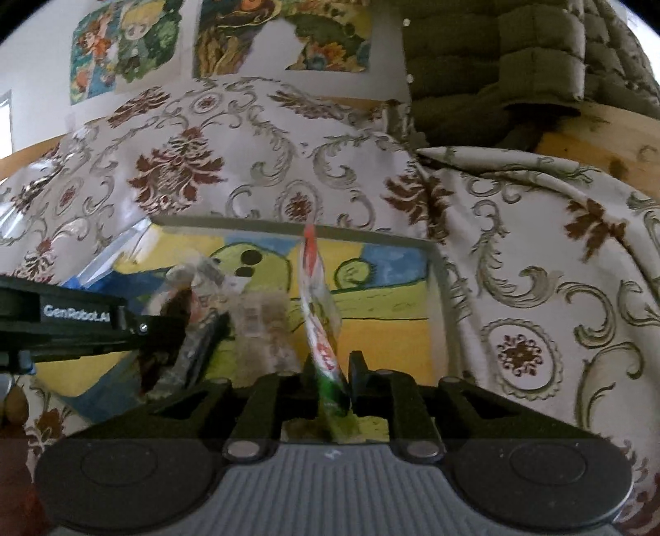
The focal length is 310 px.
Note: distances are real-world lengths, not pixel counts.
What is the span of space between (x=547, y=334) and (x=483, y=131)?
38.5cm

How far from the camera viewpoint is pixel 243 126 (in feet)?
1.393

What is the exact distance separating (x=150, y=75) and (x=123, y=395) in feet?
3.269

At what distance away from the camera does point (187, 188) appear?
14.47 inches

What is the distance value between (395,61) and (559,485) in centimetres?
97.7

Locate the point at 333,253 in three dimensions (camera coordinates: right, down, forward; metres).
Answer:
(-0.001, -0.035, 0.311)

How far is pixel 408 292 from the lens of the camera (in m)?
0.274

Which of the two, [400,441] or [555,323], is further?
[555,323]

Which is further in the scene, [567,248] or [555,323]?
[567,248]

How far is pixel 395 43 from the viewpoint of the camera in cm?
67.2

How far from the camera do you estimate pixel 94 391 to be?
0.173m

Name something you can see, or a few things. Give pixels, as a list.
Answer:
- clear box [437, 280]

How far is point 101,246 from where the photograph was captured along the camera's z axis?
0.316 meters

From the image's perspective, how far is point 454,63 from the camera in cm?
41.8

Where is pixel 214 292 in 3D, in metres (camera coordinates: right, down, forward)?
(-0.109, 0.004, 0.264)

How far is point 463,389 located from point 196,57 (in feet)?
3.385

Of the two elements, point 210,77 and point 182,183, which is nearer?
point 182,183

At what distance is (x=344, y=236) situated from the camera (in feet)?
1.040
